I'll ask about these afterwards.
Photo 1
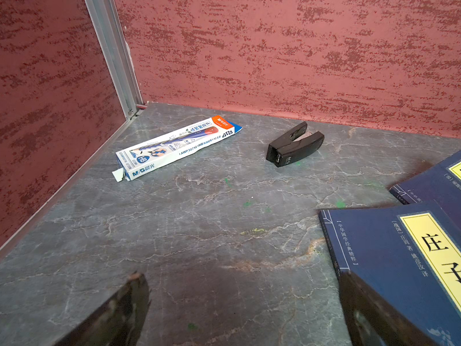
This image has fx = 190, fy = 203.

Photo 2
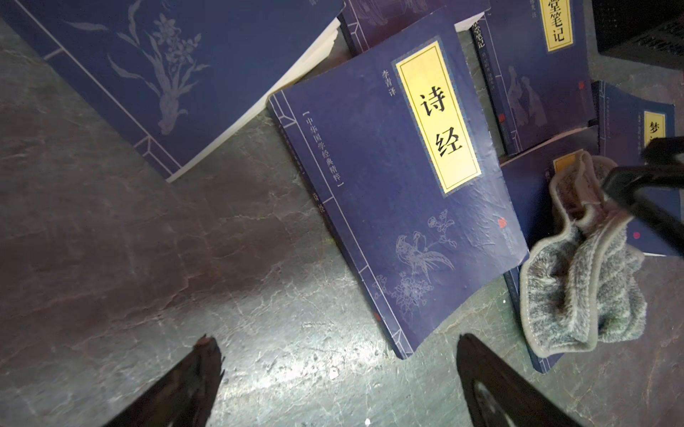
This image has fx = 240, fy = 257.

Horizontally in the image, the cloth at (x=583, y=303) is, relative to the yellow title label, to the right.
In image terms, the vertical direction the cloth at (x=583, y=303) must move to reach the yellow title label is up.
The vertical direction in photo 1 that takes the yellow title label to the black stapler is up.
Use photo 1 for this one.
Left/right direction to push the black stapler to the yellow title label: right.
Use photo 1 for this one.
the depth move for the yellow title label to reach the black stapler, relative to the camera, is farther
